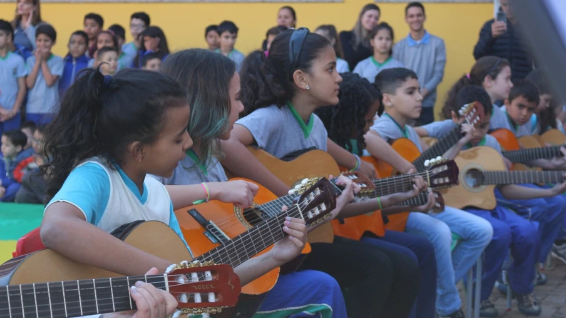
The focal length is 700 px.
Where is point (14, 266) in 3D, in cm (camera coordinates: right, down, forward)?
(-73, 29, 189)

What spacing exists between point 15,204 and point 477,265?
14.0 ft

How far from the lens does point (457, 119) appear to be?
549 cm

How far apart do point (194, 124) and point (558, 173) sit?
3574 millimetres

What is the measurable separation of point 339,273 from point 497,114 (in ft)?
10.6

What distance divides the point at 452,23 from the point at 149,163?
752 centimetres

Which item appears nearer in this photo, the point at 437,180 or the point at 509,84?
the point at 437,180

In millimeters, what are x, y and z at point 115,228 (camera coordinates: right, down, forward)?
(-522, 216, 2191)

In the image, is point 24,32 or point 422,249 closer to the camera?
point 422,249

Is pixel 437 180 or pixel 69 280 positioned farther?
pixel 437 180

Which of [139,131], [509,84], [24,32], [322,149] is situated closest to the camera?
[139,131]

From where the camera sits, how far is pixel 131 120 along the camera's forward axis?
222 centimetres

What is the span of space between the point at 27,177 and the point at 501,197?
4.36 m

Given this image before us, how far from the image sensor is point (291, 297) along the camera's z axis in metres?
2.93

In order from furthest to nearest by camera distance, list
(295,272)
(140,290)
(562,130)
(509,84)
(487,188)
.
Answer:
(562,130), (509,84), (487,188), (295,272), (140,290)

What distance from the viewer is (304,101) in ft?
12.5

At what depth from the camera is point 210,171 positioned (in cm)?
315

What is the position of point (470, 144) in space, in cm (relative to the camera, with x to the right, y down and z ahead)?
(142, -11, 531)

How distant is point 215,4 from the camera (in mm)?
9703

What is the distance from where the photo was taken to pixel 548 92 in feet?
3.13

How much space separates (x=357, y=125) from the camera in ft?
14.1

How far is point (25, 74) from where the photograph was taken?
8.48 m

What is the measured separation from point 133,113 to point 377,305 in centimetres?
186
